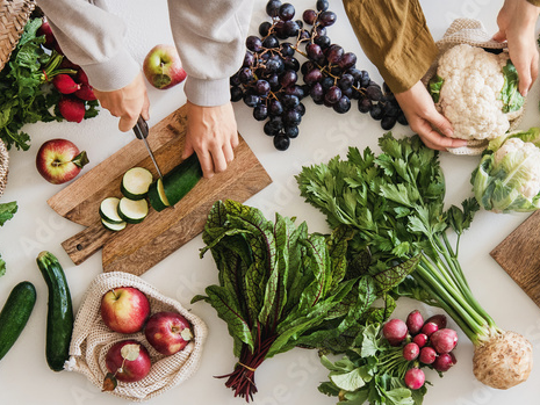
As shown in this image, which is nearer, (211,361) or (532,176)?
(532,176)

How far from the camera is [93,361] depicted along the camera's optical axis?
2.38 meters

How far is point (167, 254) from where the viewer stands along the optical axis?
2.39 meters

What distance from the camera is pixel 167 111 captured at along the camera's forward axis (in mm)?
2401

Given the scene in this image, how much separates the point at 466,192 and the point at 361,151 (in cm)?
41

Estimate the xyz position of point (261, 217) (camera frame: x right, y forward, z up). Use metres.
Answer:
(-0.02, 2.13, -0.05)

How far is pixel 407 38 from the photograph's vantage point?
1823 millimetres

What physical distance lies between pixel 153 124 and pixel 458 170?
3.67 feet

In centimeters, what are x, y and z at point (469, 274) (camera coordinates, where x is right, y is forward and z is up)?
(73, 221, -27)

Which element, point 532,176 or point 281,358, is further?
point 281,358

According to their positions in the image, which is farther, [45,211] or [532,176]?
[45,211]

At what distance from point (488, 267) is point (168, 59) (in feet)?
4.49

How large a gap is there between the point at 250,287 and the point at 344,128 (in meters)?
0.66

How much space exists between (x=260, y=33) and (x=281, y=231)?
2.43 ft

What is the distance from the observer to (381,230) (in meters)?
2.09

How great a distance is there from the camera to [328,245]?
7.17 ft

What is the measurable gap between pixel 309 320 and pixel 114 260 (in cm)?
78

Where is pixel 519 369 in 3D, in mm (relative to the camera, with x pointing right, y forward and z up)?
(836, 1999, -567)

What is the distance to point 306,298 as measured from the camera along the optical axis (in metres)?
2.08

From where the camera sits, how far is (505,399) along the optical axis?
7.11 feet

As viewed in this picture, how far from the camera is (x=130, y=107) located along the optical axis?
2038mm
